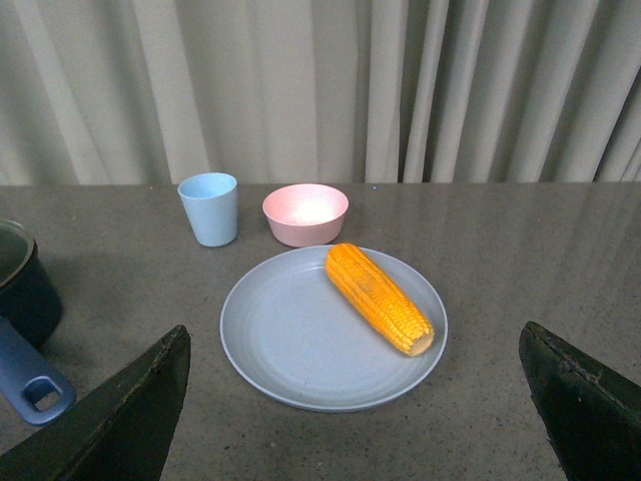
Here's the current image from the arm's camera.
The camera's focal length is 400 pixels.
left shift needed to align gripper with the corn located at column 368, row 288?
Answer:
no
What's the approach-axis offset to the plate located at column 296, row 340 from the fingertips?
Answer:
Close to 8.9 inches.
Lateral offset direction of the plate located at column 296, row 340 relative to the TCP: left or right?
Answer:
Left.
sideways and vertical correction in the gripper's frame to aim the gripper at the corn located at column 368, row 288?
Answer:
You'd move 1.5 inches to the right and 6.8 inches down.
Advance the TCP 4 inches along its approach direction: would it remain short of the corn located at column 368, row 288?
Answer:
yes
